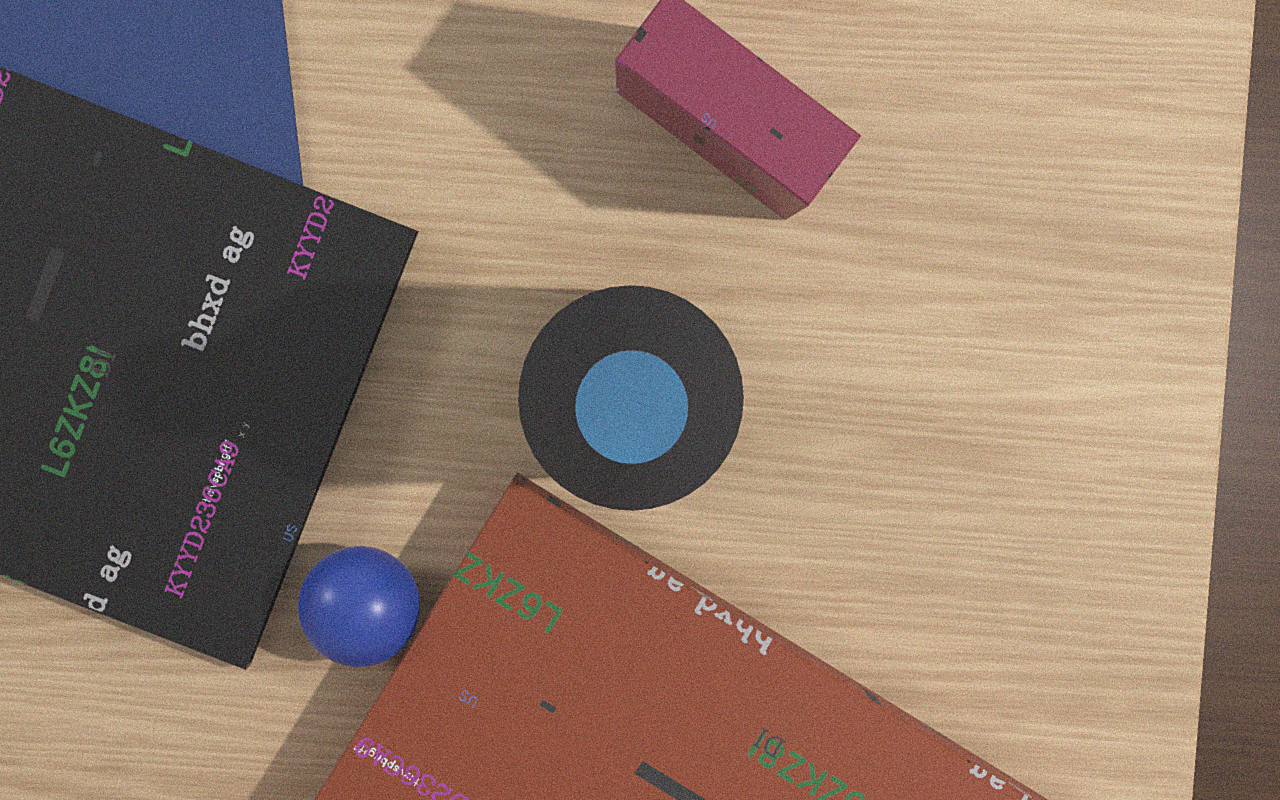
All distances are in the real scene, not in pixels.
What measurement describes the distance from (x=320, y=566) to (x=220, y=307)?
100mm

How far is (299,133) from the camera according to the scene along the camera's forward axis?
689 millimetres

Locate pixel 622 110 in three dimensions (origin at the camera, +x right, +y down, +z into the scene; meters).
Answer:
(-0.006, -0.105, 0.690)

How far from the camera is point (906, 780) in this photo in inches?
26.41

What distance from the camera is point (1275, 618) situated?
1.605 meters

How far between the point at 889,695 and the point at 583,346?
0.754ft

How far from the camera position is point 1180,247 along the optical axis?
694 mm

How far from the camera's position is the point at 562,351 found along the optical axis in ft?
1.791

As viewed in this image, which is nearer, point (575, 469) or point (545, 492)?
point (575, 469)

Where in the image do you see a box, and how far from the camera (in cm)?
[731, 107], 60.1 cm

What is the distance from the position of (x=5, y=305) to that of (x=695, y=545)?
0.262 meters

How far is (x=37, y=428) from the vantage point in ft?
2.229

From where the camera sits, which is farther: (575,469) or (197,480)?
(197,480)

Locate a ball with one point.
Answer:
(359, 606)

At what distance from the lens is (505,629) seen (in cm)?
66.7

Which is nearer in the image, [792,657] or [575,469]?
[575,469]

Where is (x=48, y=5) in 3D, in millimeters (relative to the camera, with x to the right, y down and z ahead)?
(-213, -142, 684)

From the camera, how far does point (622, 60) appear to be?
600 millimetres

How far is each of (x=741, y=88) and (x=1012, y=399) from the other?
17.2cm
